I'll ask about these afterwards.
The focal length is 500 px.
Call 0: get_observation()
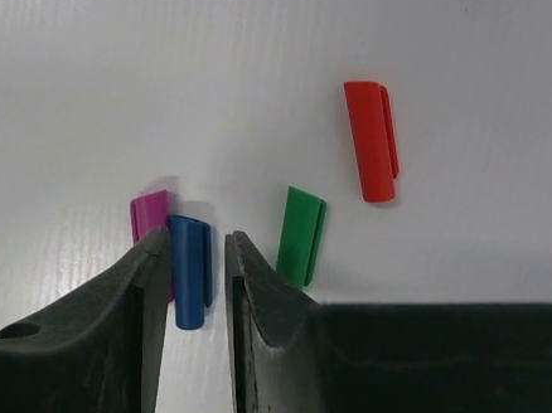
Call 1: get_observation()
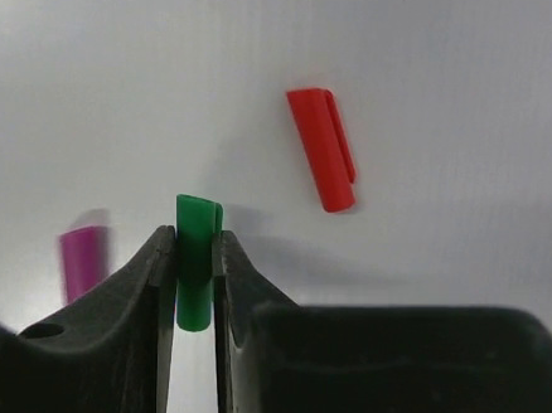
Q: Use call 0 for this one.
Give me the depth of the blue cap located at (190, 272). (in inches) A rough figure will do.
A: 7 inches
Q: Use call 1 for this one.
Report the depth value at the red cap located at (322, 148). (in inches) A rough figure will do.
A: 6 inches
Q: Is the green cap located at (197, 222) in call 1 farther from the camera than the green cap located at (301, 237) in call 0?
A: no
